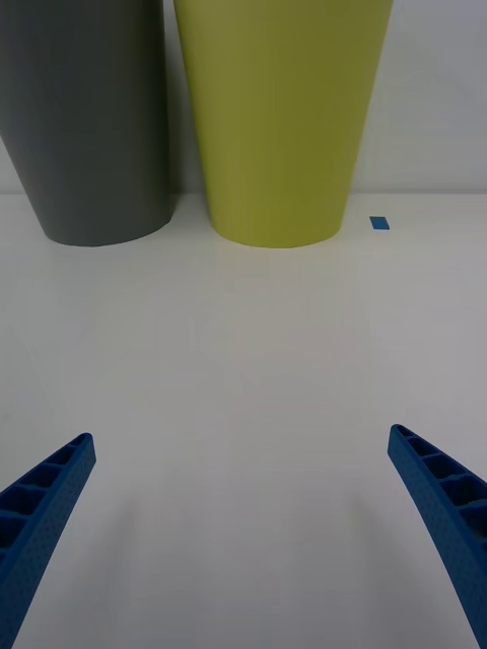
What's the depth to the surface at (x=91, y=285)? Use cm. About 37.3 centimetres.
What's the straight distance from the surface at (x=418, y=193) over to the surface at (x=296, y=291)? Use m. About 0.314 metres.
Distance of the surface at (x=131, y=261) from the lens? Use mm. About 409 millimetres.
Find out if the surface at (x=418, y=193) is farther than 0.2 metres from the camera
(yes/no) Yes.
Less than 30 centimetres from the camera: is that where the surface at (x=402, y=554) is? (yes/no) Yes.
